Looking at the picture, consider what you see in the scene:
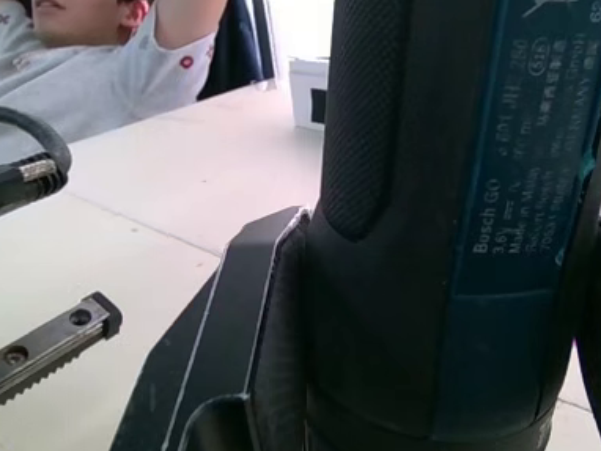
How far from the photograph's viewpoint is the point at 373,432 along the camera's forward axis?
0.081 metres

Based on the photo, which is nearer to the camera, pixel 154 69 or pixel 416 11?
pixel 416 11

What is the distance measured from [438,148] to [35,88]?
1000 millimetres

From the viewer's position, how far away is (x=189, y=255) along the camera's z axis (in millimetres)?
447

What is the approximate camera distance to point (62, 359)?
181mm

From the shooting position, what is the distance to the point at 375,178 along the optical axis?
0.222ft

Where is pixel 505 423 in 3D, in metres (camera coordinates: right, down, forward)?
(0.027, 0.026, 0.078)

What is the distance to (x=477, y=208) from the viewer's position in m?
0.064

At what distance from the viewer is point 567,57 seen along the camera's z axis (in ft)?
0.189

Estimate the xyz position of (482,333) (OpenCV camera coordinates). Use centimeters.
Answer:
(2.1, 1.3, 7.0)

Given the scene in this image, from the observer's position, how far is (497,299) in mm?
68

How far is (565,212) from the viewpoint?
6.5cm

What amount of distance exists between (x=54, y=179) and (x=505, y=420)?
13.2 cm

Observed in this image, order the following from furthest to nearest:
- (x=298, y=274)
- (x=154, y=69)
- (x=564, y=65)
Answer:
(x=154, y=69) > (x=298, y=274) > (x=564, y=65)

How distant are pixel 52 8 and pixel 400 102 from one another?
110.0 centimetres

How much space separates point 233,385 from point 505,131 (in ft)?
0.121

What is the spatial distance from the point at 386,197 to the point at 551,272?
0.069 ft

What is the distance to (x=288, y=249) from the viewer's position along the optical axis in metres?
0.082

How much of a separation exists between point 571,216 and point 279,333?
0.035 metres

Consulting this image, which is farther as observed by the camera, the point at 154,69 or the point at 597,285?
the point at 154,69

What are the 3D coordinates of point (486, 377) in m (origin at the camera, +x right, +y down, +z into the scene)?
(0.023, 0.018, 0.073)

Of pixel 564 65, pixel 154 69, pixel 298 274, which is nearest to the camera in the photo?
pixel 564 65
